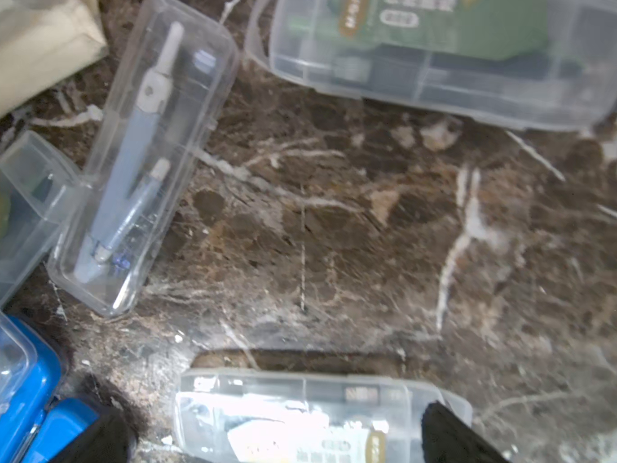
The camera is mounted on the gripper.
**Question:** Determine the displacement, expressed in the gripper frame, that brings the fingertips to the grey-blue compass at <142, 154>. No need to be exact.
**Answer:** 6 cm left, 6 cm up, 8 cm forward

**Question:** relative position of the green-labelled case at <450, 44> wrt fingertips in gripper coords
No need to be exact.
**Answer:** 6 cm right, 10 cm up, 7 cm forward

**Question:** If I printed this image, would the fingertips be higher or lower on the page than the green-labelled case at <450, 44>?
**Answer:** lower

